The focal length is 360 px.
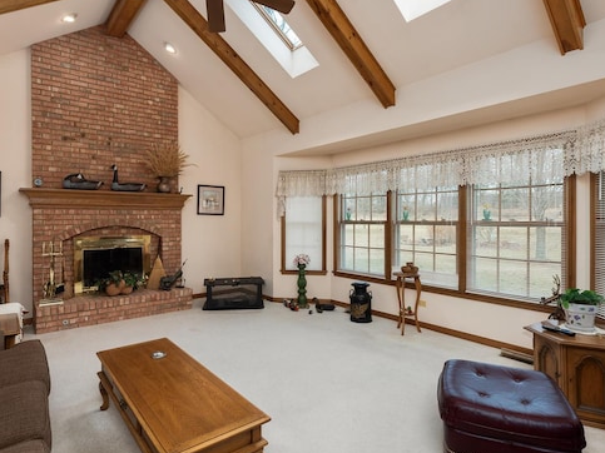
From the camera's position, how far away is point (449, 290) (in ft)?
14.9

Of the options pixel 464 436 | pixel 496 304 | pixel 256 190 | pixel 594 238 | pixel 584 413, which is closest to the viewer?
pixel 464 436

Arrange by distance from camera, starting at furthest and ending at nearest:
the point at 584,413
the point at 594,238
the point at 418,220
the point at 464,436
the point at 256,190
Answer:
the point at 256,190
the point at 418,220
the point at 594,238
the point at 584,413
the point at 464,436

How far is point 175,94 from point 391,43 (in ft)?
12.0

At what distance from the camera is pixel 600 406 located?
2581 millimetres

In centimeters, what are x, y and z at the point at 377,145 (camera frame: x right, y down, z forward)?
(105, -115, 529)

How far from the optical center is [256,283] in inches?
222

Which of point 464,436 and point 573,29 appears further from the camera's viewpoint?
point 573,29

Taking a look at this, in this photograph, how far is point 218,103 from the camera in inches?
238

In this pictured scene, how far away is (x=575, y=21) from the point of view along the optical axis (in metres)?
2.94

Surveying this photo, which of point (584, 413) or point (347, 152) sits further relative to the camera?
point (347, 152)

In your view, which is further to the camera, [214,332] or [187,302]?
[187,302]

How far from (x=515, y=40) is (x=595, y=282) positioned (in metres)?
2.28

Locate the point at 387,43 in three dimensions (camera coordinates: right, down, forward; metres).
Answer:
(0.87, -1.91, 3.91)

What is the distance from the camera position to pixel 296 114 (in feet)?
18.3

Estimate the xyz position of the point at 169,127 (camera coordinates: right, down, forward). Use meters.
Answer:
(-2.19, -1.63, 5.87)

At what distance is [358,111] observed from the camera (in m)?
4.75

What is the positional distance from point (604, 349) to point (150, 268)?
5.41 meters

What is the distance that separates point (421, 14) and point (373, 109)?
47.4 inches

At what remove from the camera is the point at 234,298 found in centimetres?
556

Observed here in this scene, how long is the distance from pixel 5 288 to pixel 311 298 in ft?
13.8

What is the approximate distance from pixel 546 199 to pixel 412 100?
172cm

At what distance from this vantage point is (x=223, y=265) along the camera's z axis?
6547mm
